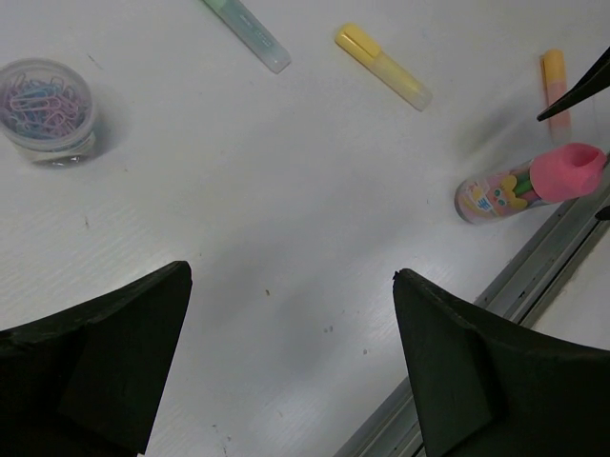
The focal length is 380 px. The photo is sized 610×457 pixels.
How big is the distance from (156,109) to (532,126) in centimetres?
42.1

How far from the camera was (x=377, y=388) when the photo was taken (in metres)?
0.333

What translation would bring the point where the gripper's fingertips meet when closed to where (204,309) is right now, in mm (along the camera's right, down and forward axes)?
(-74, 45, 148)

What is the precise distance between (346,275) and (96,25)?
30.0 cm

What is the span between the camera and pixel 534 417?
0.198 ft

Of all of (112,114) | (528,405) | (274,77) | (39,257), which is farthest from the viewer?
(274,77)

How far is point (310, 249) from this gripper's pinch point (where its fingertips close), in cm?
18.4

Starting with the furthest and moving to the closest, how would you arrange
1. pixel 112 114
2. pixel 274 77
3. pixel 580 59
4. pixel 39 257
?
pixel 580 59, pixel 274 77, pixel 112 114, pixel 39 257

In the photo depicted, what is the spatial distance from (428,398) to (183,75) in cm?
31.6

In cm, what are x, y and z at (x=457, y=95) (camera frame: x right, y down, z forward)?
(17.1, -15.3, 41.7)

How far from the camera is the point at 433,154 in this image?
15.46 inches

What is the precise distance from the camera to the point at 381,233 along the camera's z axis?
0.358 m

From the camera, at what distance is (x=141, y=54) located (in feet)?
1.031

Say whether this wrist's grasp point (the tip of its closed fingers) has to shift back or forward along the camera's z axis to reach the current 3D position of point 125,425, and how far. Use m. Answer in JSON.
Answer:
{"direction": "back", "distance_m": 0.050}

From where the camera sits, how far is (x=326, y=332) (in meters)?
0.326

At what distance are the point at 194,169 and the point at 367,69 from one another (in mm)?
207

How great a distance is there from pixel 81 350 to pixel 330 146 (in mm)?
305

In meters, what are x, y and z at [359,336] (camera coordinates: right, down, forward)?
(0.049, 0.094, 0.335)

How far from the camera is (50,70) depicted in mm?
247

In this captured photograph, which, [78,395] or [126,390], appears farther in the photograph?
[126,390]

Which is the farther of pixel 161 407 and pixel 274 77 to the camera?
pixel 274 77

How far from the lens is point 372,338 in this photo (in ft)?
1.111

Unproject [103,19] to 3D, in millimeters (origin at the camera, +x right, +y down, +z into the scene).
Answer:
(-169, -178, 309)

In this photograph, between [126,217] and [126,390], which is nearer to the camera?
[126,390]

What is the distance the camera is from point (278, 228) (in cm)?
32.7

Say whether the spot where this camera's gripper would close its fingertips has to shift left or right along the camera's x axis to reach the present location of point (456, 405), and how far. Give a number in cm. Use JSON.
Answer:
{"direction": "right", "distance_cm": 4.2}

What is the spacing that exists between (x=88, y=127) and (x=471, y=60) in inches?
16.03
